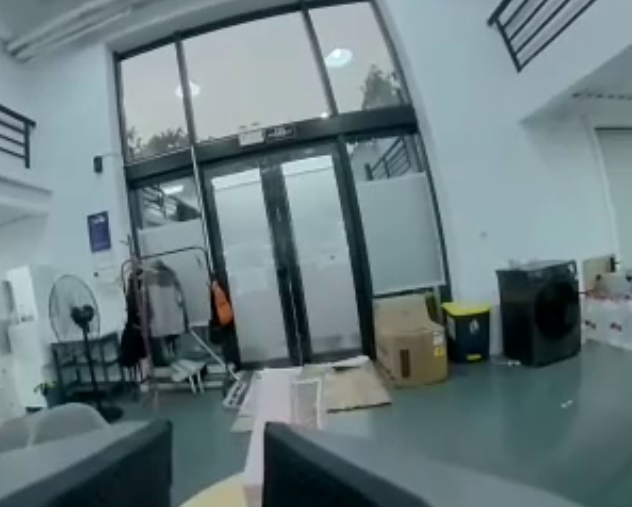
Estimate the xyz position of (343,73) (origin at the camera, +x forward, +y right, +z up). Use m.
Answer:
(3.491, 0.385, 2.025)

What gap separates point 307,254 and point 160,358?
198.5cm

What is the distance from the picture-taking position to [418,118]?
3.40 metres

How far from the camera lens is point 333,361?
10.960ft

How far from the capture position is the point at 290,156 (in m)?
3.39

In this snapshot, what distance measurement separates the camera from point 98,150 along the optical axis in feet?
9.62

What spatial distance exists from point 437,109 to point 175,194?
2914 millimetres

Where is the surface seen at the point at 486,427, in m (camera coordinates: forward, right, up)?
(1.835, 1.108, -1.038)

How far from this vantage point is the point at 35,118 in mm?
2874

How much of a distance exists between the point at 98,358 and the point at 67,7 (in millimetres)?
4549

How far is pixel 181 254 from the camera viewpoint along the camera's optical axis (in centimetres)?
307.0

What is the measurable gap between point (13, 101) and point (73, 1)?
160.0 centimetres

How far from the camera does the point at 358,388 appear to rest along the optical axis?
104.68 inches

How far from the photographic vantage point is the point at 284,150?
3389 millimetres

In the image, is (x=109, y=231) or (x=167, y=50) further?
(x=167, y=50)

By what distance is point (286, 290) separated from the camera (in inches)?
131.72

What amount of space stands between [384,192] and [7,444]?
172.11 inches

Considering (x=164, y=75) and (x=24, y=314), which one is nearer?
(x=24, y=314)

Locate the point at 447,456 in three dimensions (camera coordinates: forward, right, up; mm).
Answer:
(1624, 789, -1100)

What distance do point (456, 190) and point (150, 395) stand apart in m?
3.66
